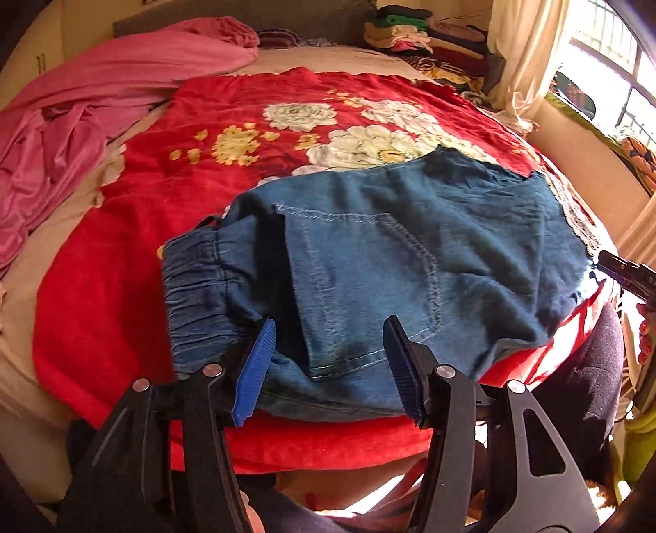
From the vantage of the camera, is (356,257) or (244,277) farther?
(356,257)

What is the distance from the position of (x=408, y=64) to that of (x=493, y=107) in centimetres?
64.3

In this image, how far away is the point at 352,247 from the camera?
0.169 meters

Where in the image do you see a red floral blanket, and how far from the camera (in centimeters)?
(204, 122), 29.2 centimeters

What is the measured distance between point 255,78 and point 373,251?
0.600m

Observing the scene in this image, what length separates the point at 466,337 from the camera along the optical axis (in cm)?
15.6

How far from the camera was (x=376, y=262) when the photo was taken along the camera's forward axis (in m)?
0.172

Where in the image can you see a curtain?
[521,53]

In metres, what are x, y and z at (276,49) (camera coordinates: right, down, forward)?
(-0.304, -1.283, 1.106)

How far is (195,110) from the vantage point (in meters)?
0.373

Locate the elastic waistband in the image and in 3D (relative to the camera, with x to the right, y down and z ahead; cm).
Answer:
(197, 279), at (-6.9, 0.9, 12.1)

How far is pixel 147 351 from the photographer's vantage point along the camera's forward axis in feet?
0.431

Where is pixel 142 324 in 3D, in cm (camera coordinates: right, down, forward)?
(-13.1, 4.4, 14.1)

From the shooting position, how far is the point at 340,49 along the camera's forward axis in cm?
115.0

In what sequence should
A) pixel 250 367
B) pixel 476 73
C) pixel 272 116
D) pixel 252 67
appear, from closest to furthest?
pixel 250 367 → pixel 272 116 → pixel 252 67 → pixel 476 73

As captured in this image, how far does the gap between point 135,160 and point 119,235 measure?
0.477ft

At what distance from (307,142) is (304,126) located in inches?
1.58

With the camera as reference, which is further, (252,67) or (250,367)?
(252,67)

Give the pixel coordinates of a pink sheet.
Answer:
(82, 102)

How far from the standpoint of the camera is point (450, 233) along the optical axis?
19.1 centimetres

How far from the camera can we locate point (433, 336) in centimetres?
15.4
